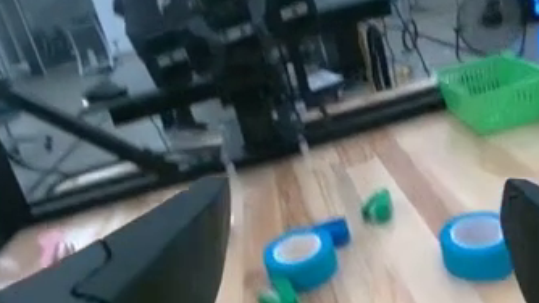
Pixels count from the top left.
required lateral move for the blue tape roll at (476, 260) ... right
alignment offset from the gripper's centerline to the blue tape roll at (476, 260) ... right by 107 millimeters / down by 187 millimeters
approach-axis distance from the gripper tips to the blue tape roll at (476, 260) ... 228 millimeters
